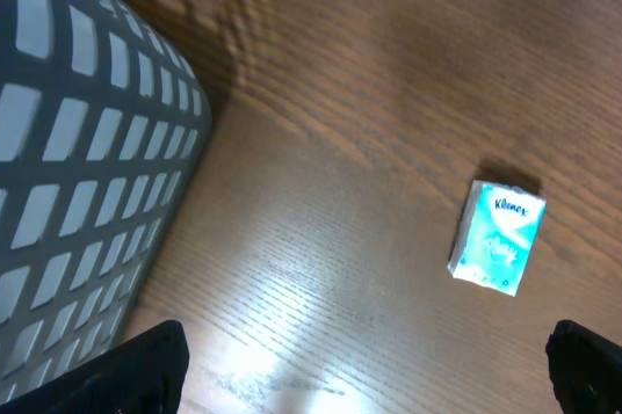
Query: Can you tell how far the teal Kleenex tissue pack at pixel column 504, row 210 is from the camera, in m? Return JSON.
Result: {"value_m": 0.272}
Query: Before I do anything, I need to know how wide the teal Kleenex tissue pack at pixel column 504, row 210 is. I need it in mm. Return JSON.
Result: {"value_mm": 52}
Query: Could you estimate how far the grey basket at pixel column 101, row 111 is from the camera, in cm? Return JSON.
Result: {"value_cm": 15.3}
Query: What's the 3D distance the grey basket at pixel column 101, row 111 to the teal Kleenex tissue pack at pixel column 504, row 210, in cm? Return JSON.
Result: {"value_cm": 24.4}
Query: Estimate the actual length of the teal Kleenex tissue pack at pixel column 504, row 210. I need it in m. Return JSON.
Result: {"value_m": 0.074}
